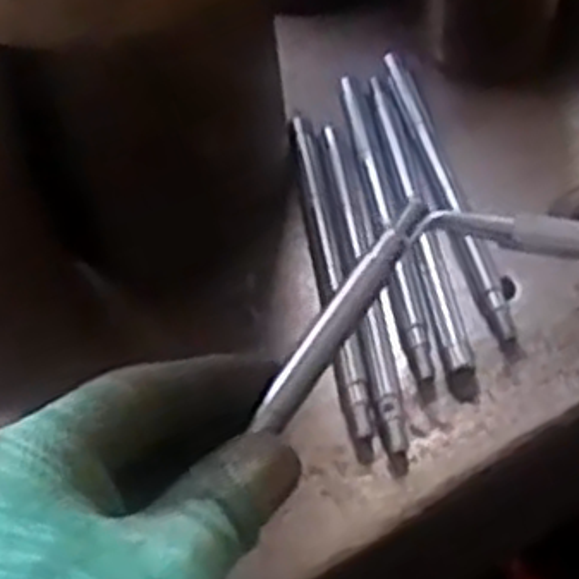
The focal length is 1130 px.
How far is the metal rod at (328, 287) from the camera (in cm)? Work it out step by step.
Opposite edges: (298, 115), (365, 449)
True span ≈ 14.2 cm
Span in pixels = √((365 - 298)² + (449 - 115)²) = 341 px
Depth = focal length · true span / span in pixels = 1130 · 14.2 / 341 = 47.1 cm
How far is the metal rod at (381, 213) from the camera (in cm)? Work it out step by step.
Opposite edges: (353, 82), (395, 468)
True span ≈ 16.6 cm
Span in pixels = √((395 - 353)² + (468 - 82)²) = 388 px
Depth = focal length · true span / span in pixels = 1130 · 16.6 / 388 = 48.3 cm
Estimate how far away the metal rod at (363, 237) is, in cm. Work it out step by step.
Opposite edges: (337, 133), (397, 459)
True span ≈ 13.9 cm
Span in pixels = √((397 - 337)² + (459 - 133)²) = 331 px
Depth = focal length · true span / span in pixels = 1130 · 13.9 / 331 = 47.5 cm
